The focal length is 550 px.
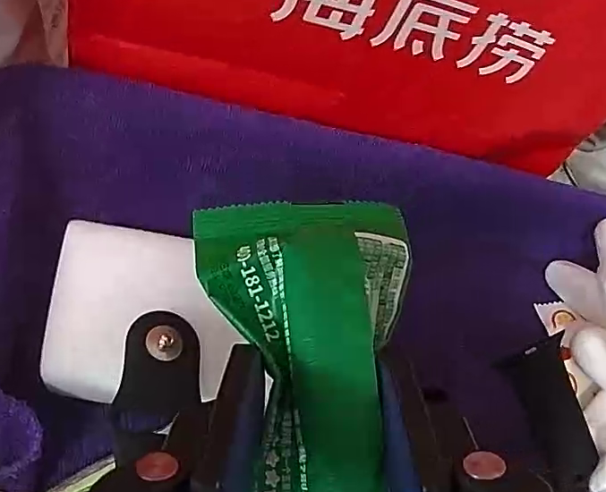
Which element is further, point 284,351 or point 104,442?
point 104,442

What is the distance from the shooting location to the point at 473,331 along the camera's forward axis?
22.1 cm

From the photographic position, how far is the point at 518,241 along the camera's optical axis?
0.24 m

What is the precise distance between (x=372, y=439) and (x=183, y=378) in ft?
0.20

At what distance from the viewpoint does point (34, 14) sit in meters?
0.18

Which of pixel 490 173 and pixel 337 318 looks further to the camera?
pixel 490 173

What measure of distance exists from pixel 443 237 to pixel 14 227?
0.548 feet

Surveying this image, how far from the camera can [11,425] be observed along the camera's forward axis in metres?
0.13

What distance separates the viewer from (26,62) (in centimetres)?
16.6

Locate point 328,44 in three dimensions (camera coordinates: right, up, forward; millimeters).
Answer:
(8, 66, 173)

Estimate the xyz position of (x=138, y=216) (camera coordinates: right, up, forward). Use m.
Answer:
(-0.057, 0.010, 0.183)

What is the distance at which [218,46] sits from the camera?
0.17 m

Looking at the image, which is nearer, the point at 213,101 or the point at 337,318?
the point at 337,318

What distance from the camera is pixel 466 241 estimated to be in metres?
0.23

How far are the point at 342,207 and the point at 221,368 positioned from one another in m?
0.06

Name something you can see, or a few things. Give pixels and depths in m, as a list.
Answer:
- green snack packet (311,389): 0.113 m
- purple towel (115,174): 0.178 m

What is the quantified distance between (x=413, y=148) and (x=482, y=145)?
3.3 centimetres

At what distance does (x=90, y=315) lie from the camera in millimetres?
145
